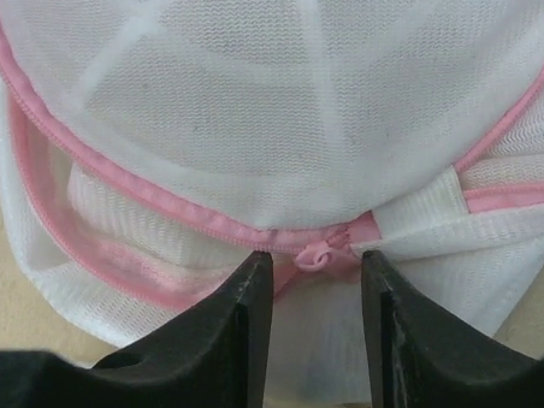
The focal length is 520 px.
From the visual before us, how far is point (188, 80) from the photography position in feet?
0.393

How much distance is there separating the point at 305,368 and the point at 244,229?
5.5 centimetres

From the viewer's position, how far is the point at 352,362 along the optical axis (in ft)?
0.515

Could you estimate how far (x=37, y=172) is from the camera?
146 millimetres

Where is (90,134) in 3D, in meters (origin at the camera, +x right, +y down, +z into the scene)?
(-0.043, -0.017, 0.131)

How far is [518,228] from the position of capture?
0.410 feet

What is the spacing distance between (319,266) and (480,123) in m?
0.054

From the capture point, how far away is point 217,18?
0.381 feet

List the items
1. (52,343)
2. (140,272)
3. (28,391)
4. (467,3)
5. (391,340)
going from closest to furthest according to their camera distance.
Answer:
(28,391) → (391,340) → (467,3) → (140,272) → (52,343)

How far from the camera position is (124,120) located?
0.416 feet

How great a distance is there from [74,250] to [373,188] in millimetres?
79

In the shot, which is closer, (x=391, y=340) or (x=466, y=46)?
(x=391, y=340)

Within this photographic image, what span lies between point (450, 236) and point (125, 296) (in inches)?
3.47

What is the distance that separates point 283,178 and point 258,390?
1.89 inches

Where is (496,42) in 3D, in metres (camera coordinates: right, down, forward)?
(0.053, -0.038, 0.119)

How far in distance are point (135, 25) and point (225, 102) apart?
2.6 centimetres

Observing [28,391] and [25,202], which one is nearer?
[28,391]

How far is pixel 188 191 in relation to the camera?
0.426ft

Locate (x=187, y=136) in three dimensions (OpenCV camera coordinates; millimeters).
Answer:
(-19, -16, 124)

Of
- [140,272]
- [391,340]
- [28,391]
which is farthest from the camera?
[140,272]

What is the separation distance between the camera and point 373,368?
0.376ft

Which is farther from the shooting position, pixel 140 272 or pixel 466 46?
pixel 140 272

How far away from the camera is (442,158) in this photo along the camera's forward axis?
0.415 ft
